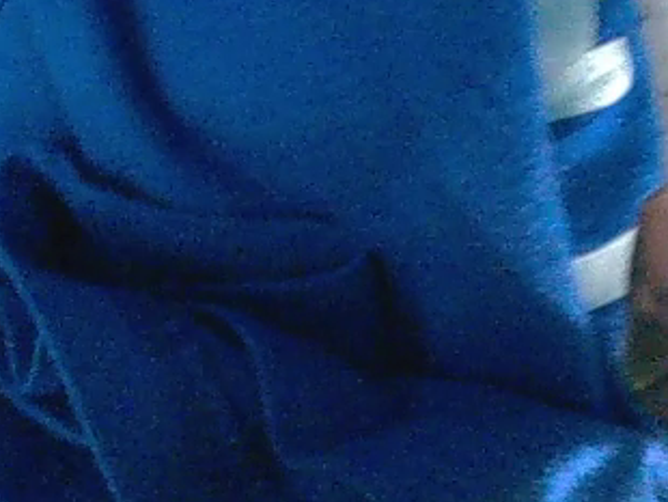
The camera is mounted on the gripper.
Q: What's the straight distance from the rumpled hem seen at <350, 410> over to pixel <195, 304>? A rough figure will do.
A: 0.03 m
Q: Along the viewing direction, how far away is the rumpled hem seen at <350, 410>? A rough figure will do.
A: 0.12 m
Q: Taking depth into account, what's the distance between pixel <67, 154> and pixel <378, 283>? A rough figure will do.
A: 0.06 m
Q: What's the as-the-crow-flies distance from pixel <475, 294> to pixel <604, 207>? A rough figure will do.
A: 0.02 m
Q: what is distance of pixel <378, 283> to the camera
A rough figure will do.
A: 0.13 m
